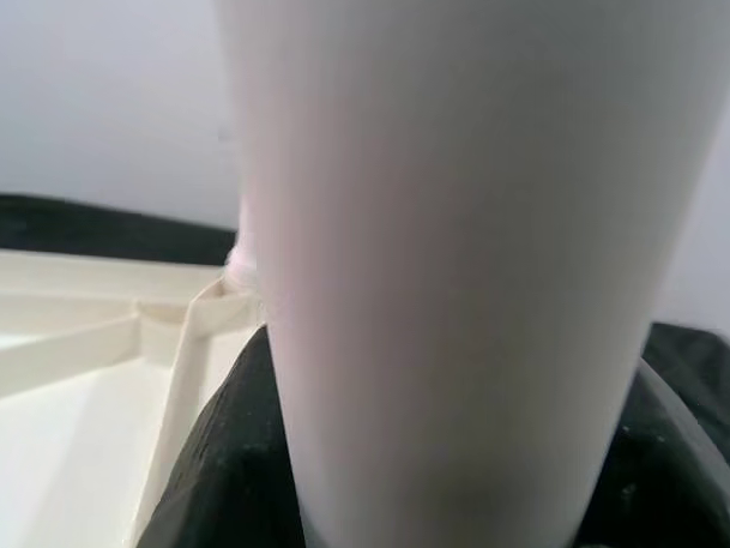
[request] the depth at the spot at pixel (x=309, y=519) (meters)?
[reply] 0.063 meters
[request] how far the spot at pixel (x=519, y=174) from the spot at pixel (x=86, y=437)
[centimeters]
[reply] 29.5 centimeters
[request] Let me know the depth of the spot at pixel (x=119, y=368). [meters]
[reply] 0.326 meters
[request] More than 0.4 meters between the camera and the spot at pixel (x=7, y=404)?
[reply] Nope
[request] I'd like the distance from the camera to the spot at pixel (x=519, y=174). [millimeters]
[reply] 46 millimeters
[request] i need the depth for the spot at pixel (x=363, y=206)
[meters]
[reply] 0.050 meters
